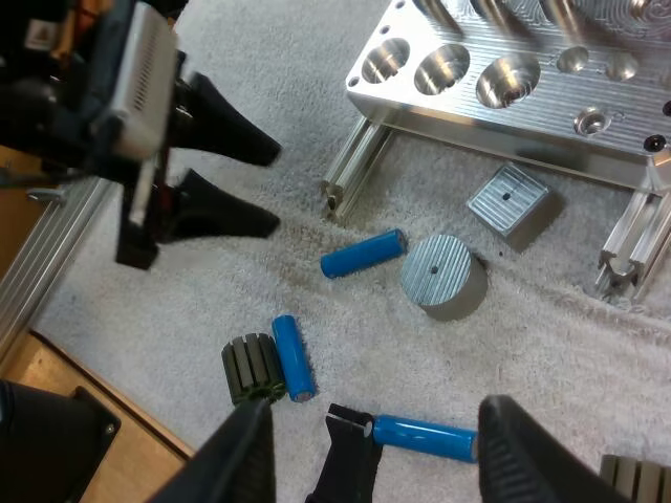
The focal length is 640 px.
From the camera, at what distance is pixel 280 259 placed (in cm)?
52.4

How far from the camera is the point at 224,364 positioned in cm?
46.5

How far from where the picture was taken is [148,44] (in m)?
0.309

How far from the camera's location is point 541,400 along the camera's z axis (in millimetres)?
367

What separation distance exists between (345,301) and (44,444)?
0.258 meters

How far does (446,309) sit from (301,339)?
0.125m

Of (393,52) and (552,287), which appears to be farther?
(393,52)

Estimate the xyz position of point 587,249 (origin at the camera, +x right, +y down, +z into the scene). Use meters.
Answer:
(0.148, -0.007, 0.388)

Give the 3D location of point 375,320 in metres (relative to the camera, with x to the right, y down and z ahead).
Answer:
(0.023, 0.041, 0.450)

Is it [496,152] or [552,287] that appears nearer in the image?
[552,287]

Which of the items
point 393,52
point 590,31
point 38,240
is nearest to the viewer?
point 590,31

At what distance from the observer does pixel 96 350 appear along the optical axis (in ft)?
1.987

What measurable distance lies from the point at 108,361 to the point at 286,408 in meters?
0.218

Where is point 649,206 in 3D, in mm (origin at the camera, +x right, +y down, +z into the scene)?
(170, -31, 357)

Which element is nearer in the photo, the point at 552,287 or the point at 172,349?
the point at 552,287

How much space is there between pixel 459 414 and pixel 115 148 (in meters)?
0.246

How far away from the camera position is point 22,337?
26.81 inches

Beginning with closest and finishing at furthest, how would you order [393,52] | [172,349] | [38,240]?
[393,52] → [172,349] → [38,240]

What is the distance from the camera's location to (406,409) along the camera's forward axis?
16.13 inches

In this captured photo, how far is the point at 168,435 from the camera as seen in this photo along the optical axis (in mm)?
513

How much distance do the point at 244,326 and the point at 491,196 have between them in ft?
0.739

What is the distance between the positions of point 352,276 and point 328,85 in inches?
7.97

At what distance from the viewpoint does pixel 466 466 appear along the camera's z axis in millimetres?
375
